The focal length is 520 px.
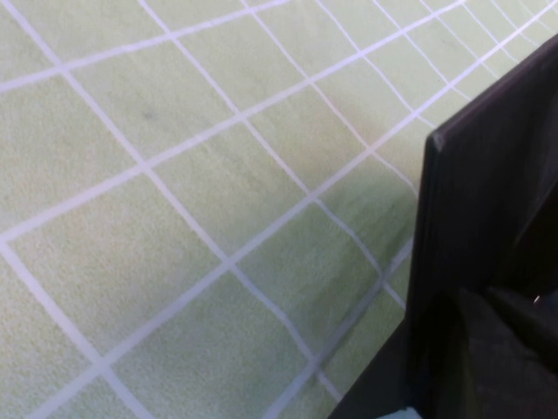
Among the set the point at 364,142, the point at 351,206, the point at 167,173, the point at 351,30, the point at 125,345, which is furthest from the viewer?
the point at 351,30

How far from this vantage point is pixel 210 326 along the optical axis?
0.147 m

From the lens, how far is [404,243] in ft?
0.677

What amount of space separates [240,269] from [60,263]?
5.1 centimetres

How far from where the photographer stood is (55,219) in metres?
0.141

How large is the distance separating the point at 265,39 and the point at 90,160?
0.105 meters

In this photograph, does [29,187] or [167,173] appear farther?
[167,173]

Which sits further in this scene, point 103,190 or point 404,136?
point 404,136

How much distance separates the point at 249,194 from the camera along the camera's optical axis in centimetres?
17.9

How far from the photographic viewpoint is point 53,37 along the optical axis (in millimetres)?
169

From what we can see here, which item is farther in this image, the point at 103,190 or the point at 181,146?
the point at 181,146

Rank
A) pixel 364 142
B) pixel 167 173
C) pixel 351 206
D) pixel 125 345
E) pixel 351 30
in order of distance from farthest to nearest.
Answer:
pixel 351 30, pixel 364 142, pixel 351 206, pixel 167 173, pixel 125 345

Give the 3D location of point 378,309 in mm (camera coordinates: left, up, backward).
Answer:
(-36, -32, -182)

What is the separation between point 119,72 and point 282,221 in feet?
0.241

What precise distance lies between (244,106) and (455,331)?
127 mm

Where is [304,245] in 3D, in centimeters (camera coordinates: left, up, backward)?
(-1.0, -1.0, -17.8)

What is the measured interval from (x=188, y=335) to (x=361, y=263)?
7.2cm

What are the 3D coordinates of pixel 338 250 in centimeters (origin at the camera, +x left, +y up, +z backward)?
(-2.2, -1.2, -18.5)

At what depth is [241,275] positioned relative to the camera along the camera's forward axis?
0.160m

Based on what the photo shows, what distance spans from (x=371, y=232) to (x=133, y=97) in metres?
0.098

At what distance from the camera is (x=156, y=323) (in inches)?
5.52

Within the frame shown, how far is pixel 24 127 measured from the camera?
0.149 metres

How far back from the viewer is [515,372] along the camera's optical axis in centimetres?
8.3
